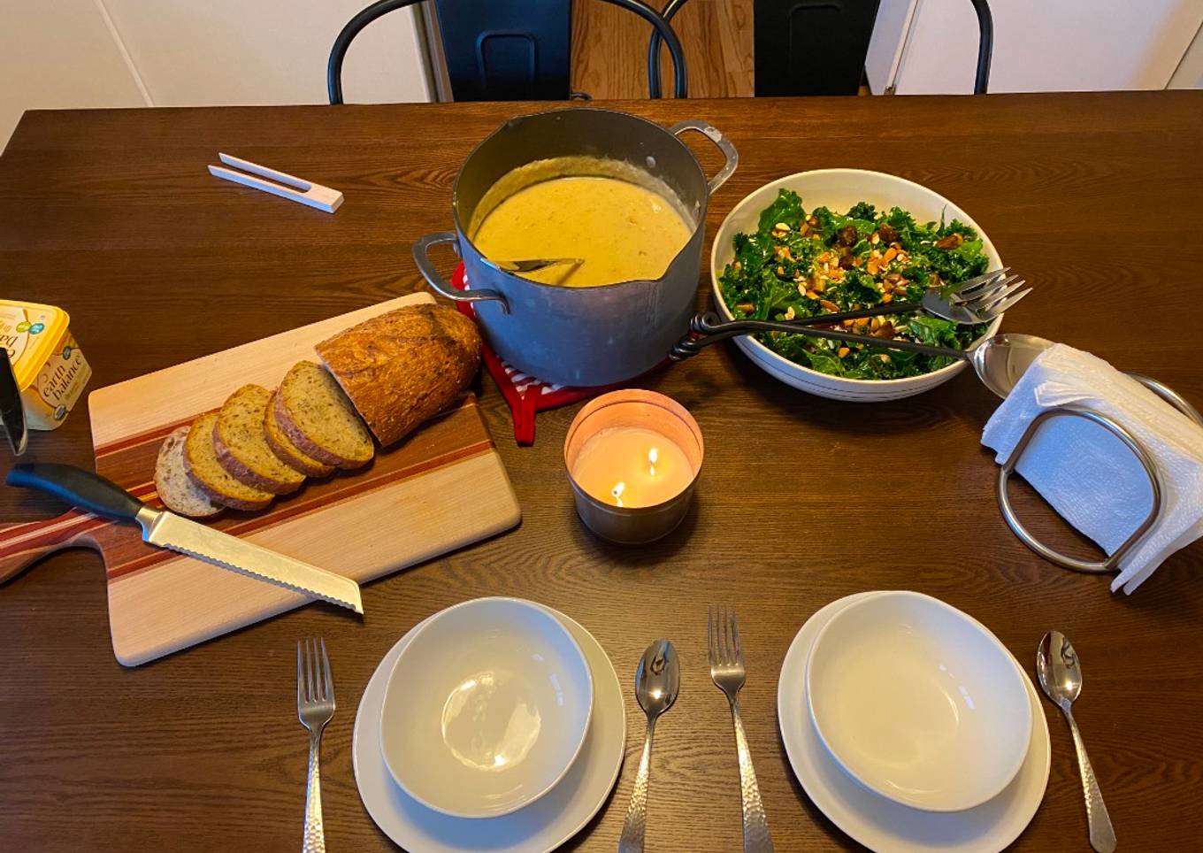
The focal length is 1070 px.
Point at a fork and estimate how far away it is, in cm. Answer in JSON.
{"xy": [936, 303], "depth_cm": 90.3}
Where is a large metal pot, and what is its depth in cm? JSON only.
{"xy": [580, 313], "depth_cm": 82.1}
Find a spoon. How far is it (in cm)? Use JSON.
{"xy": [1062, 695], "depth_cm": 77.2}
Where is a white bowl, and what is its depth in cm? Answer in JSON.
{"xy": [839, 200], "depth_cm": 102.8}
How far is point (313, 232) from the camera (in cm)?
107.6
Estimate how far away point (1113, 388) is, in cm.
78.6
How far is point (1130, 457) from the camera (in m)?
0.782
